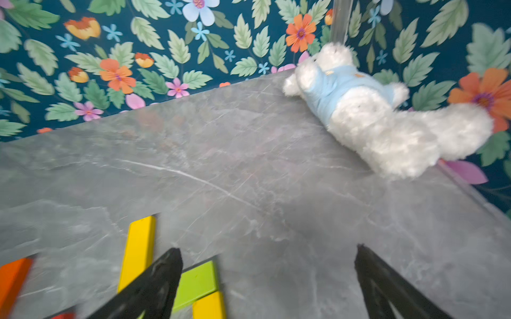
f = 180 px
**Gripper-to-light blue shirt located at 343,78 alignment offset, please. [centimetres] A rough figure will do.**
Translate 11 cm to the right and 7 cm up.

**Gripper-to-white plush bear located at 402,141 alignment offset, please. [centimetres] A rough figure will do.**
Translate 14 cm to the right and 2 cm up.

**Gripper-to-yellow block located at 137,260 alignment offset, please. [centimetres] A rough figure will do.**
Translate 16 cm to the left and 13 cm down.

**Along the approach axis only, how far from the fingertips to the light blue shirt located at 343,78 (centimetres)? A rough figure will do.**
21 cm forward.

